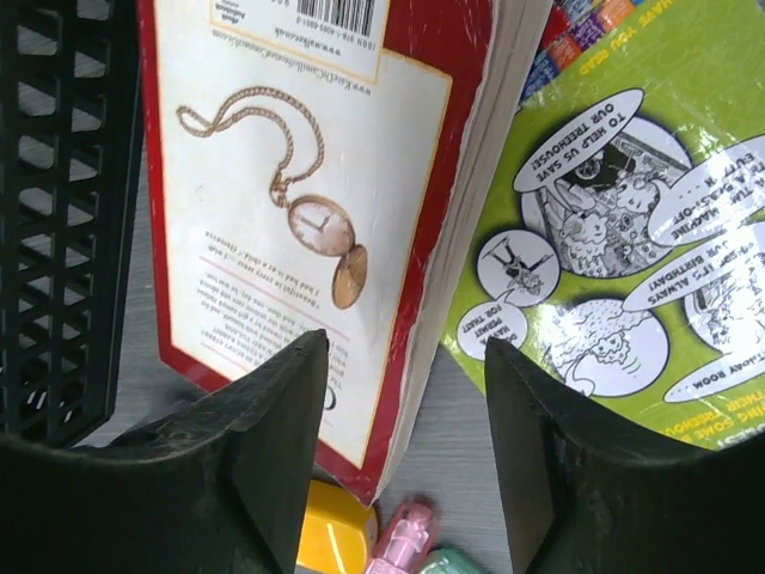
1. The yellow eraser located at <341, 523> is where the green book located at <690, 269> has to end up. Which way does it move, left or right?
left
2. In the image, is the green book located at <690, 269> up or down from the yellow eraser located at <341, 523>?
up
3. Will the fingertips go beyond the green book located at <690, 269> if the gripper is pushed forward 3 centimetres? Return a boolean.
true
4. hey, quick one: if someone slid the yellow eraser located at <341, 523> over to the green book located at <690, 269>, would it be getting closer to the camera or farther from it?
closer
